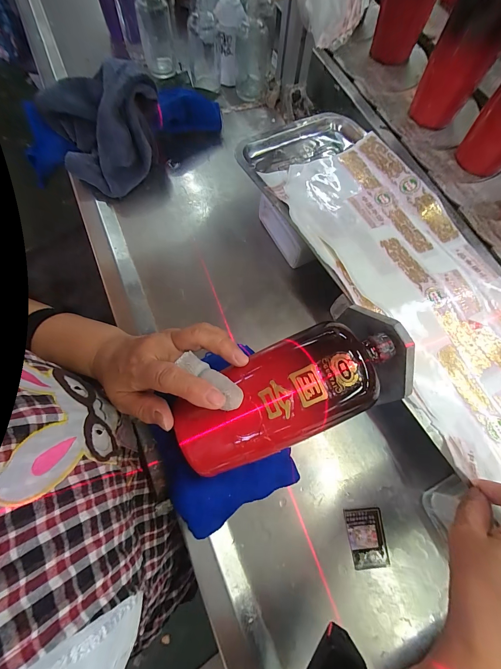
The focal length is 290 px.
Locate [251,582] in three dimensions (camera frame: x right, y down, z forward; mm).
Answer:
(1, 244, 281)

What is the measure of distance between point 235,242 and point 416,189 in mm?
255

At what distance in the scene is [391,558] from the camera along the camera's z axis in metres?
0.293

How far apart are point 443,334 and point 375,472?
0.565 ft

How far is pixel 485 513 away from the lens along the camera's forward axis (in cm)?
22.5

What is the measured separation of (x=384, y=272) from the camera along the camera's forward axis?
1.108 feet

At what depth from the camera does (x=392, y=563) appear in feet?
0.956

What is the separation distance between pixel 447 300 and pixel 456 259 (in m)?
0.065

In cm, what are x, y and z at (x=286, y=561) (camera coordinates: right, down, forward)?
(3.6, 22.8, 28.8)

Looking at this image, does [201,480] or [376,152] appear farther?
[376,152]

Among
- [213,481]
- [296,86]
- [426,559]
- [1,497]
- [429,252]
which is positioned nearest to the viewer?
[1,497]

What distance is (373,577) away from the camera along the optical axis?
28.6 centimetres

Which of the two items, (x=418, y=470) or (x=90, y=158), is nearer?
(x=418, y=470)

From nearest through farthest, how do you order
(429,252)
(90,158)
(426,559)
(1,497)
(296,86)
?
(1,497)
(426,559)
(429,252)
(90,158)
(296,86)

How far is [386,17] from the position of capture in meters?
0.483

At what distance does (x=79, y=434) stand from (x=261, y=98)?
23.04 inches

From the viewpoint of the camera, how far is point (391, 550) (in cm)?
29.5

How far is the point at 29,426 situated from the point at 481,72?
68.9 cm

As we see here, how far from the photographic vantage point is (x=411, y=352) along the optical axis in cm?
24.0

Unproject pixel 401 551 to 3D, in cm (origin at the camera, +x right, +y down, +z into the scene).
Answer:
(15.6, 22.3, 29.5)

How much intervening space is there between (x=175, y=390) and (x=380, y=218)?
344 mm

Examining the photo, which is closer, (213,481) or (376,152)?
(213,481)

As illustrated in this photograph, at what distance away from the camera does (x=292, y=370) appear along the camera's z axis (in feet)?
0.716
